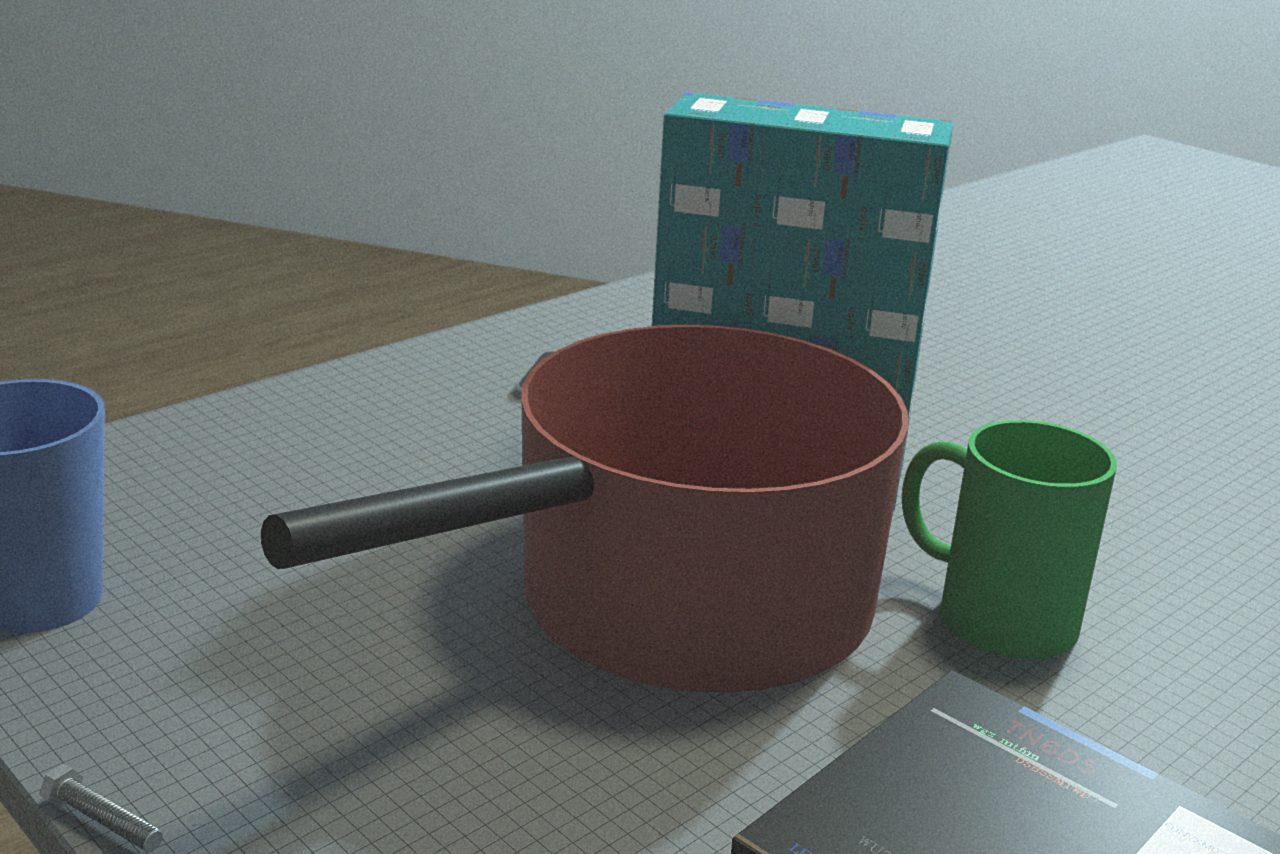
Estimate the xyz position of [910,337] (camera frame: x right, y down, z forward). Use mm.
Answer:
(157, -52, 835)

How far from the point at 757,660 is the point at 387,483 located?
0.950ft

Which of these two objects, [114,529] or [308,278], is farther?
[308,278]

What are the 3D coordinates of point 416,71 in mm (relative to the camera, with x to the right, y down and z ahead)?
(-516, -820, 3323)

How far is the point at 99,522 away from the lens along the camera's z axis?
734 mm

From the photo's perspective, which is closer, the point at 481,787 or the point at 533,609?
the point at 481,787

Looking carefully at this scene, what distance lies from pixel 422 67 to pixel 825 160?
2.67 metres

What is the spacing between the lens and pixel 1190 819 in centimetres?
56.6

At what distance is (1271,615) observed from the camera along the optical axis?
80.0cm

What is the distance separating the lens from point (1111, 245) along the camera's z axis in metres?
1.37

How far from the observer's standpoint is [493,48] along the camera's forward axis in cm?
324.1

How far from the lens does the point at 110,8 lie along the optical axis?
11.505 ft

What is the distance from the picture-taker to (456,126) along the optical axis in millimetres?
3348

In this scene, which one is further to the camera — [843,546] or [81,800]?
[843,546]

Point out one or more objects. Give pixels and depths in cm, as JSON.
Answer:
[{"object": "bolt", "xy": [97, 807], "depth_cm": 60.1}, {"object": "pot", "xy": [667, 544], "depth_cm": 67.5}]

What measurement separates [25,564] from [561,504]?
0.27m

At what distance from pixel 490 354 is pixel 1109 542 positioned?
0.46 m

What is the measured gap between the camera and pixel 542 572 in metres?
0.74
